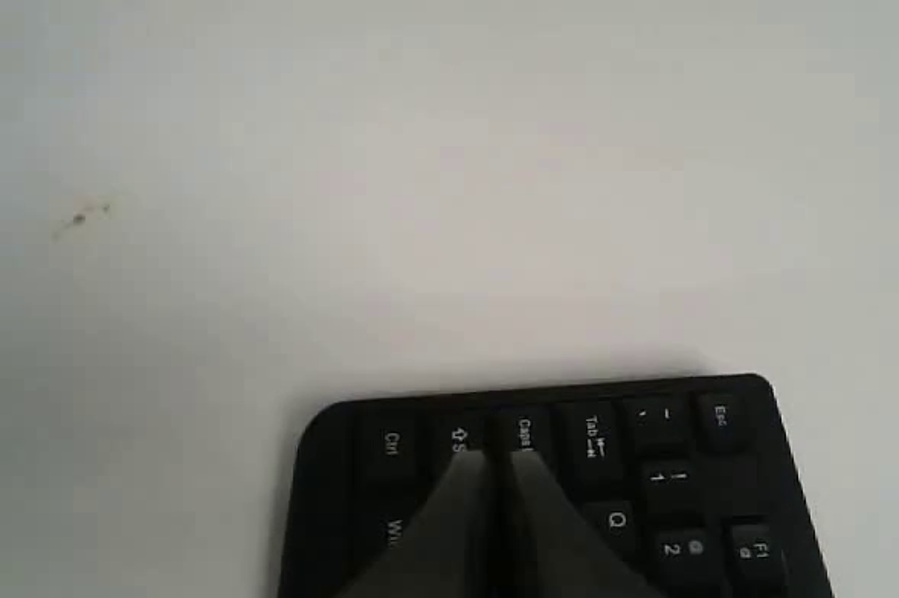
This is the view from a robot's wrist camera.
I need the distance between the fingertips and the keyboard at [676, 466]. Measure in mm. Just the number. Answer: 103
